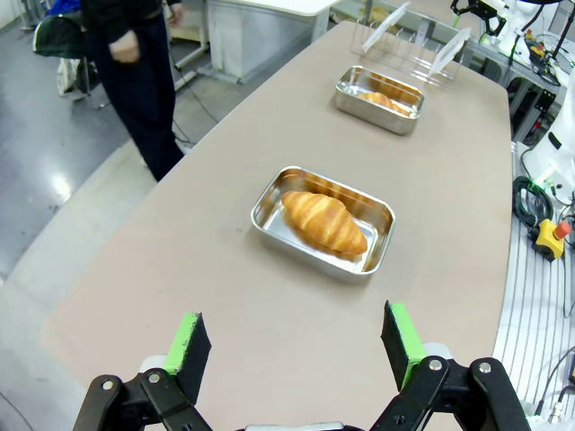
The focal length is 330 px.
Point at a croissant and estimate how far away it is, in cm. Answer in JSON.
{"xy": [322, 217], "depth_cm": 45.6}
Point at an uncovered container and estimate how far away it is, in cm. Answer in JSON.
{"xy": [374, 215], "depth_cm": 47.8}
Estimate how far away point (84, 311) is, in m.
0.39
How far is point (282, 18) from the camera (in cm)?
220.6
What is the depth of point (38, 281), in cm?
129.4
